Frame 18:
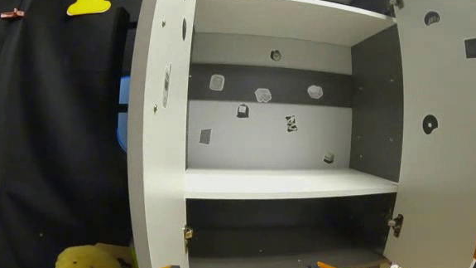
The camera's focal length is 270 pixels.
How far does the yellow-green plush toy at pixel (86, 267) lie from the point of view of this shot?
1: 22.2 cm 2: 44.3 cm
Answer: 2
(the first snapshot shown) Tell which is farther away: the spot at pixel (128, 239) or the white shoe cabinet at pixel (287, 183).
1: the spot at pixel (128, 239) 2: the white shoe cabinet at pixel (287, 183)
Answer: 1
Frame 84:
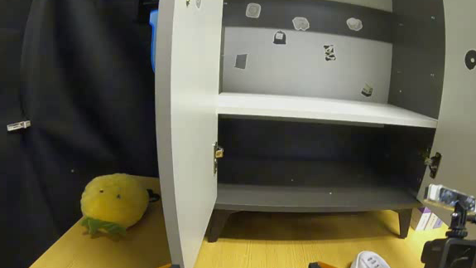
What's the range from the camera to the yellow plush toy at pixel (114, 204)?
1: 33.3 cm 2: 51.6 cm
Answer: 2
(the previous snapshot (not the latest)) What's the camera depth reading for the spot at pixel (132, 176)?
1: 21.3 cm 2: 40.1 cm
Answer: 1
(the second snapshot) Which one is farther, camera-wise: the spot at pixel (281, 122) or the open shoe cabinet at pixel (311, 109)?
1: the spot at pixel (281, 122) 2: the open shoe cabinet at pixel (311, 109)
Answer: 1
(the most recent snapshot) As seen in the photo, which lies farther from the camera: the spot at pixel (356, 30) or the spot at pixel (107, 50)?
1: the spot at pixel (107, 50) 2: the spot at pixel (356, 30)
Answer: 1
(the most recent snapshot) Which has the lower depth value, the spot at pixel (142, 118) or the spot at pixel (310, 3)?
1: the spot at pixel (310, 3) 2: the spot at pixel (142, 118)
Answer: 1
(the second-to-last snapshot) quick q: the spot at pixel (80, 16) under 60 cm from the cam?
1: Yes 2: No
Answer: 2
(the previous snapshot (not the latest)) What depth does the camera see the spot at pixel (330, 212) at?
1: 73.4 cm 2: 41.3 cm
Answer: 1
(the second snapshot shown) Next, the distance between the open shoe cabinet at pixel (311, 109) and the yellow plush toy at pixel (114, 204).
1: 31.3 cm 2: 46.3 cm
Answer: 2
